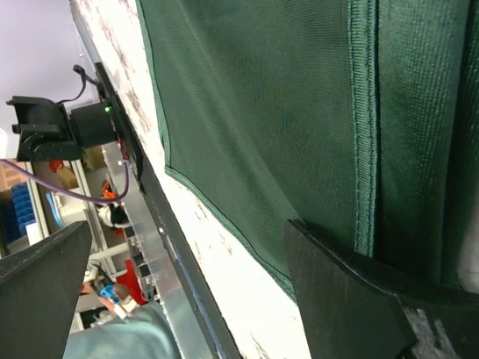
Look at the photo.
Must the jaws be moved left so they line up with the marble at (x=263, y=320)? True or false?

False

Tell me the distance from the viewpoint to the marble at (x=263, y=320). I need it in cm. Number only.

23

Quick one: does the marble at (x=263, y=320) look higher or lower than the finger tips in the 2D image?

Lower

